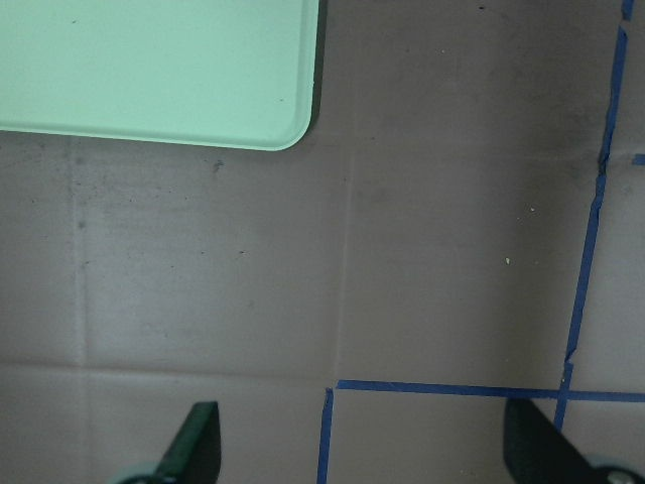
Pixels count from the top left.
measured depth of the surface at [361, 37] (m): 0.404
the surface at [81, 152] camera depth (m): 0.417
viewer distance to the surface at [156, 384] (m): 0.461
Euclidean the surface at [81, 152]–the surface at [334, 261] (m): 0.248
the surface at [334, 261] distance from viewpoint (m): 0.441
